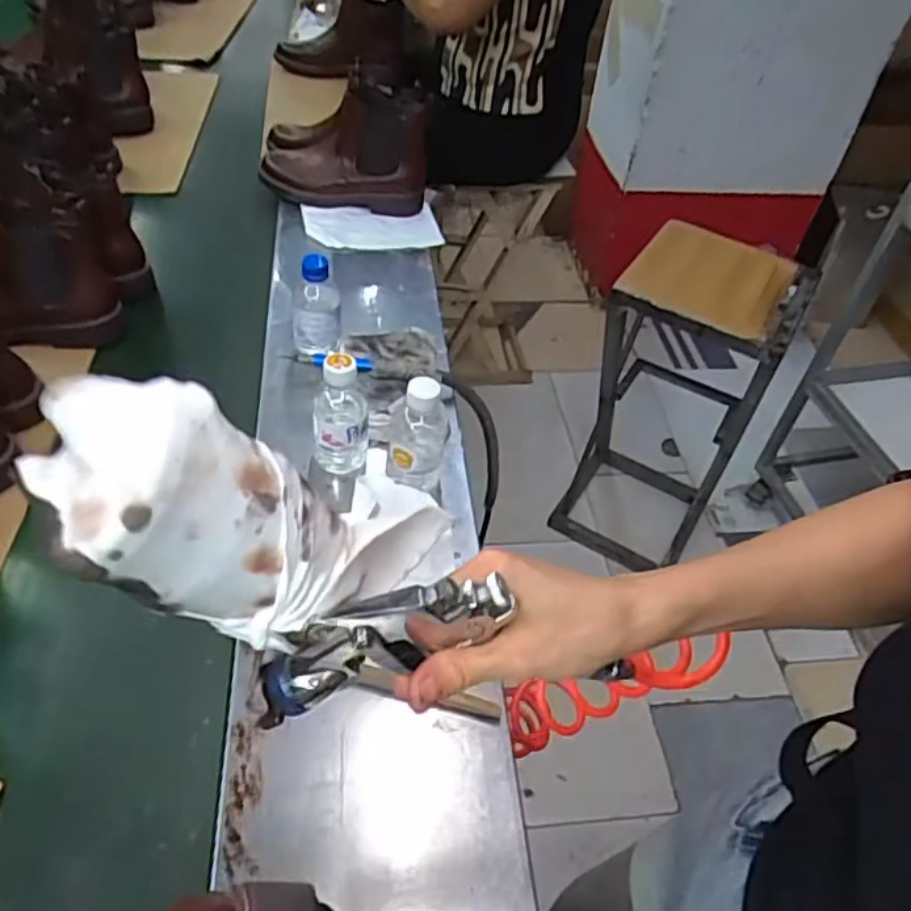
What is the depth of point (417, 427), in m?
0.731
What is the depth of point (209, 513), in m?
0.298
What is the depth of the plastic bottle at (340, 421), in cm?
78.2
